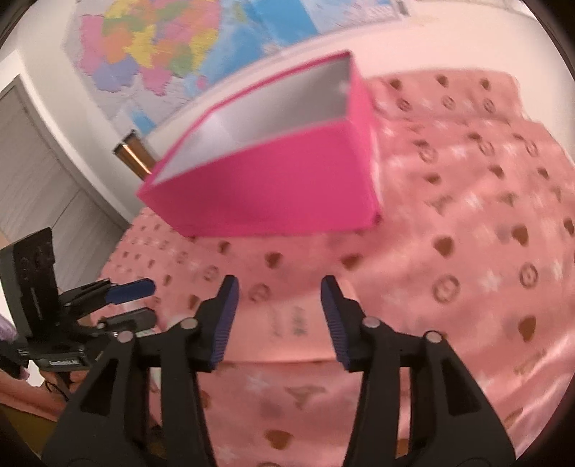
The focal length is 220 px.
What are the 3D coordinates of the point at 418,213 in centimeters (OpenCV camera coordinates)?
(11.9, -1.1, 16.1)

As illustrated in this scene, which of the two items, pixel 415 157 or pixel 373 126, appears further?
pixel 373 126

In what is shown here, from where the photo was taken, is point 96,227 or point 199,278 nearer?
point 199,278

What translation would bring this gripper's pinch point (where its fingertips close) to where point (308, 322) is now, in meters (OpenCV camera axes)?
(0.019, 0.029, 0.010)

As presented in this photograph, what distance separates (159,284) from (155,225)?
19.3cm

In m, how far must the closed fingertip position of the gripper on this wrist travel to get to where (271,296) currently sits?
0.065

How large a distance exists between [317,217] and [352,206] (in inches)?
1.39

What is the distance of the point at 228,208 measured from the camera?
220mm

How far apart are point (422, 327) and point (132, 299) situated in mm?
253

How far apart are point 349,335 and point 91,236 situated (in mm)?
1623

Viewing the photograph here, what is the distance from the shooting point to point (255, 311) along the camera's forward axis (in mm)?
159

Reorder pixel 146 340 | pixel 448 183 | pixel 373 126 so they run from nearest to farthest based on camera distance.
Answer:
pixel 146 340 → pixel 448 183 → pixel 373 126

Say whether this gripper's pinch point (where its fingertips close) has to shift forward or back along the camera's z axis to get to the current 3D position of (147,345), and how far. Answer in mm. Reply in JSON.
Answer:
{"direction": "back", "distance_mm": 65}

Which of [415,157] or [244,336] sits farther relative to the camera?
[415,157]

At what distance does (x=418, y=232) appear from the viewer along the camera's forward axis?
0.152 meters

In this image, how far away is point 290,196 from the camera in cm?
17.7

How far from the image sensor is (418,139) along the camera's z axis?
0.221m

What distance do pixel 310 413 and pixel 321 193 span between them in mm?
160

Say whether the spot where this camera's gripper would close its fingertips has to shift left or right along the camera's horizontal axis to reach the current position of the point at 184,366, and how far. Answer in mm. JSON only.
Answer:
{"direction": "left", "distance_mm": 31}

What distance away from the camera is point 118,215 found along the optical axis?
49.22 inches

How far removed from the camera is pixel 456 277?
0.116 metres

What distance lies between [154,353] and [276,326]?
0.318ft

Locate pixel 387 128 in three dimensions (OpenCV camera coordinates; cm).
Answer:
(15.2, -13.6, 26.1)

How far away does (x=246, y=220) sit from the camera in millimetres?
229

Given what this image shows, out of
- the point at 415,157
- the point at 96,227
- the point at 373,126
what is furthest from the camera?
the point at 96,227

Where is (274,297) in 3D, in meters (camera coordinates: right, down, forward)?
(-0.004, 0.063, 0.186)

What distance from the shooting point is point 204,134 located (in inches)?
14.85
